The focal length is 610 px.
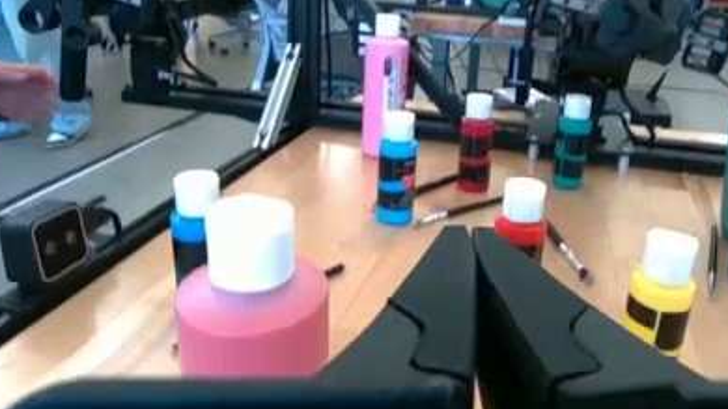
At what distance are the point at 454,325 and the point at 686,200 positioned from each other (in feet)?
2.094

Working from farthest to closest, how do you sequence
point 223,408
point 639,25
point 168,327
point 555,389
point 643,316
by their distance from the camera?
point 639,25, point 168,327, point 643,316, point 555,389, point 223,408

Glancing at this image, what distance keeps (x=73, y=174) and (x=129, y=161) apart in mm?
249

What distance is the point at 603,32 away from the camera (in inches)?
20.49

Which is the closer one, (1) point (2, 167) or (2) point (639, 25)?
(2) point (639, 25)

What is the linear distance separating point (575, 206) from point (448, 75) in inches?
60.11

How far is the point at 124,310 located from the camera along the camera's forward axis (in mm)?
430

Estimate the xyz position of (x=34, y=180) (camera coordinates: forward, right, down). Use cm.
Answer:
(276.0, -142.3, -11.4)

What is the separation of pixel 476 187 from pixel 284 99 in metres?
0.279

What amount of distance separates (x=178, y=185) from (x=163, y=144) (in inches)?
117.87

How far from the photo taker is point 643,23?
1.612 feet

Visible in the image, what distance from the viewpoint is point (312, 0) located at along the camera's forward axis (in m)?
0.752

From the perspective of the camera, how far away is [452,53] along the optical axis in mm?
2002

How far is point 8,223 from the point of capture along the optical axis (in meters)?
0.414

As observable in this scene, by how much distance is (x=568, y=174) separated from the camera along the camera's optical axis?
63.0cm

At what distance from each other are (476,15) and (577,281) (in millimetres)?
1656

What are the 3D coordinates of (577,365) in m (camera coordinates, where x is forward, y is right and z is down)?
(0.061, 0.022, 0.016)

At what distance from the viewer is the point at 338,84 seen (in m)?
0.873

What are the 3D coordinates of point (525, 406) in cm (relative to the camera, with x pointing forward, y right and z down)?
(7.1, 1.9, 2.3)

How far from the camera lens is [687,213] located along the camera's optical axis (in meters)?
0.586

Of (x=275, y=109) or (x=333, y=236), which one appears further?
(x=275, y=109)

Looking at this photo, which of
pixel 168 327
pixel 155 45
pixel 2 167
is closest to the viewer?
pixel 168 327

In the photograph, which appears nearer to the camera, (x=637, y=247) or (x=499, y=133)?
(x=637, y=247)
